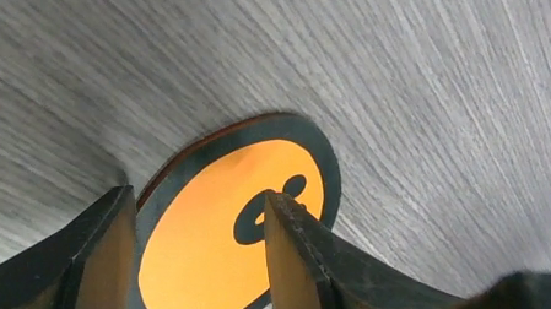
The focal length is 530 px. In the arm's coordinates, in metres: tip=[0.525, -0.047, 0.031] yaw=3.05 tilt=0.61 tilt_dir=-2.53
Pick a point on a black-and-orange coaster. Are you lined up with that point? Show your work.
Black-and-orange coaster: pixel (201, 276)
Going straight down, the gripper lands at: (182, 186)
Error right in the picture ≈ 0.007 m
Error up in the picture ≈ -0.040 m
Picture right, in the arm's axes = (cos(yaw), sin(yaw)) = (cos(3.05), sin(3.05)) = (-0.996, 0.091)
Picture up, in the arm's axes = (-sin(yaw), cos(yaw)) = (-0.091, -0.996)
Move = error right · picture right + error up · picture up = 0.007 · (-0.996, 0.091) + (-0.040) · (-0.091, -0.996) = (-0.003, 0.040) m
Target = tip + move = (0.525, -0.047) + (-0.003, 0.040) = (0.522, -0.007) m
Length of the move = √((-0.003)² + 0.040²) = 0.040 m
Lined up (within 0.02 m)? 0.040 ≥ 0.02, so no
